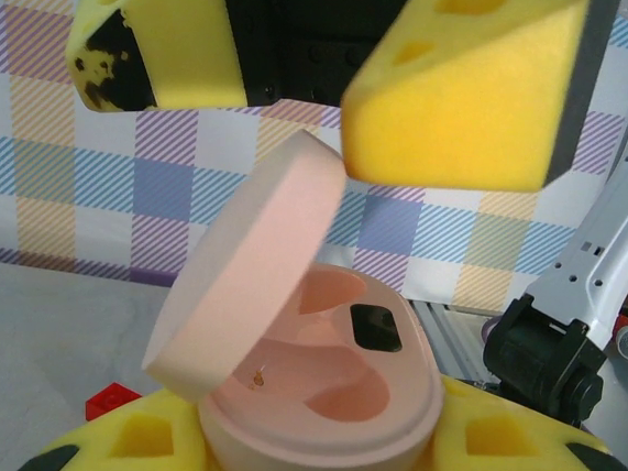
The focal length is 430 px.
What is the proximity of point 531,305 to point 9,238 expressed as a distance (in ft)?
2.410

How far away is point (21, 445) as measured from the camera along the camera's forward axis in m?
0.338

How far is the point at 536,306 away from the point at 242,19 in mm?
335

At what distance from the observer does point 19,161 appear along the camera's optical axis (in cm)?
63.6

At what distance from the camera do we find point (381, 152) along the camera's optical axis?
64 mm

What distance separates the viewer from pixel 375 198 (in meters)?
0.663

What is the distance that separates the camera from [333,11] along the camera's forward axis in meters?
0.140

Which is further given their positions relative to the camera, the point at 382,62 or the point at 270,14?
the point at 270,14

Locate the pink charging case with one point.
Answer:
(333, 412)

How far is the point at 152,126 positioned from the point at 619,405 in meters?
0.720

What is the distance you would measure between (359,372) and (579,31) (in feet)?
0.189

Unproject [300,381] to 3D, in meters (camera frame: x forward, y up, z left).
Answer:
(0.067, -0.023, 0.002)

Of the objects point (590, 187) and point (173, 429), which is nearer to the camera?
point (173, 429)

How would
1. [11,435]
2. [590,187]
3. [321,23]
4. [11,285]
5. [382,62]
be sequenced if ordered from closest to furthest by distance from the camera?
[382,62], [321,23], [11,435], [11,285], [590,187]

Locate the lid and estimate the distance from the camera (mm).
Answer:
[251, 280], 56 mm

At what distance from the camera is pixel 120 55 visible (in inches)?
4.37

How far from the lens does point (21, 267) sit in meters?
0.598

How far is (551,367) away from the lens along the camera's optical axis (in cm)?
33.4

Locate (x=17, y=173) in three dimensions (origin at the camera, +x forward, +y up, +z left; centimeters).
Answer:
(64.2, 9.3, 44.5)
